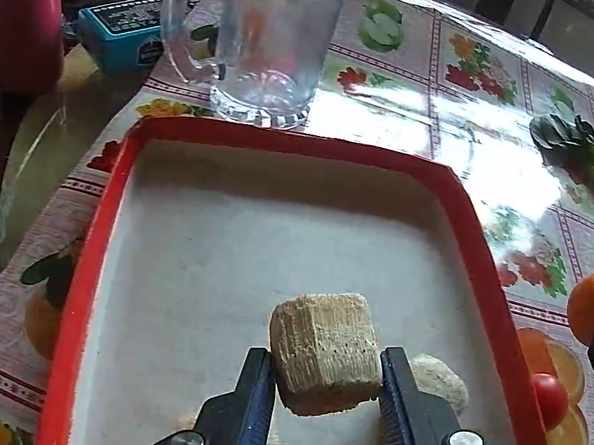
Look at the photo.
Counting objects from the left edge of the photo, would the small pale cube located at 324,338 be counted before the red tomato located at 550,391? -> yes
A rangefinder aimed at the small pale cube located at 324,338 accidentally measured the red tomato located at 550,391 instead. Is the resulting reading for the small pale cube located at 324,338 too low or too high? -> too high
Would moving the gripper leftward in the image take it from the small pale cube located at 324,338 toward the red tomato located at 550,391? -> no
